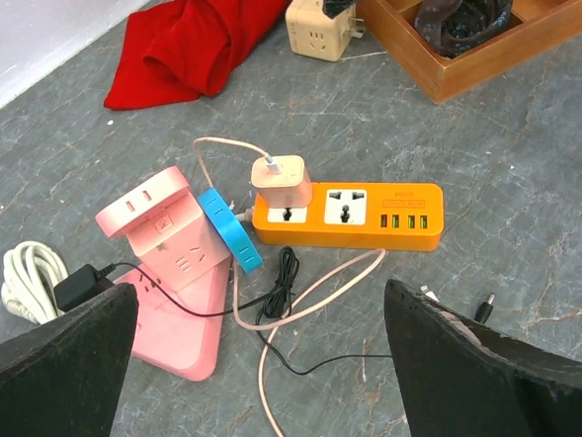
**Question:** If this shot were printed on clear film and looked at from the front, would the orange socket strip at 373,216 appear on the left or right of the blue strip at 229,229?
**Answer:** right

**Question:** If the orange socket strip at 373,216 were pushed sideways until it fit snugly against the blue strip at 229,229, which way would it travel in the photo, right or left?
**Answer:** left

